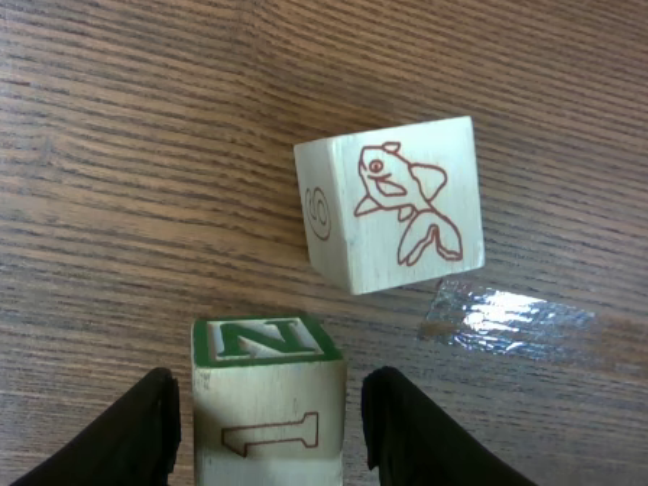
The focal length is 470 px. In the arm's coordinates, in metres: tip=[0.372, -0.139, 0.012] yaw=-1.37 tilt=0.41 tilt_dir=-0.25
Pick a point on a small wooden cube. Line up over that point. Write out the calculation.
Small wooden cube: pixel (388, 180)
Going straight down, the gripper lands at: (274, 393)
Error right in the picture ≈ 0.020 m
Error up in the picture ≈ 0.043 m
Picture right, in the arm's axes = (cos(yaw), sin(yaw)) = (cos(-1.37), sin(-1.37)) = (0.199, -0.980)
Picture up, in the arm's axes = (-sin(yaw), cos(yaw)) = (0.980, 0.199)
Move = error right × picture right + error up × picture up = 0.020 × (0.199, -0.980) + 0.043 × (0.980, 0.199) = (0.046, -0.011) m
Goal = tip + move = (0.372, -0.139) + (0.046, -0.011) = (0.418, -0.150) m
Distance to move = √(0.046² + (-0.011)²) = 0.047 m
Lined up before the move (within 0.02 m)? 0.047 ≥ 0.02, so no
